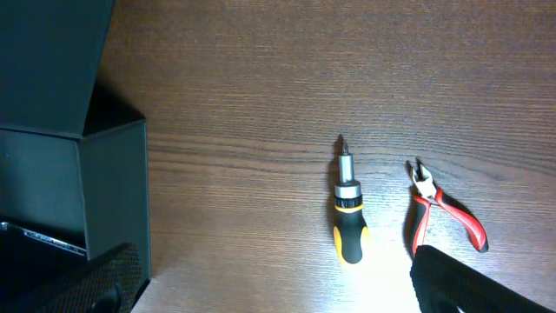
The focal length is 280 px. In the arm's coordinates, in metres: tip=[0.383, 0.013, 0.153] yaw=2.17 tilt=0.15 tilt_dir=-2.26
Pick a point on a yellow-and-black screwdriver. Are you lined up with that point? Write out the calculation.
Yellow-and-black screwdriver: pixel (352, 238)
Going straight down, the gripper lands at: (283, 143)
Offset right in the picture ≈ 0.060 m
Offset up in the picture ≈ -0.076 m
Picture right, in the arm's axes = (cos(yaw), sin(yaw)) = (cos(2.17), sin(2.17)) = (-0.564, 0.826)
Picture up, in the arm's axes = (-sin(yaw), cos(yaw)) = (-0.826, -0.564)
Move = offset right × picture right + offset up × picture up = 0.060 × (-0.564, 0.826) + (-0.076) × (-0.826, -0.564) = (0.029, 0.092) m
Goal = tip + move = (0.383, 0.013) + (0.029, 0.092) = (0.412, 0.105) m
Distance to move = √(0.029² + 0.092²) = 0.096 m
Lined up (within 0.02 m)? 0.096 ≥ 0.02, so no
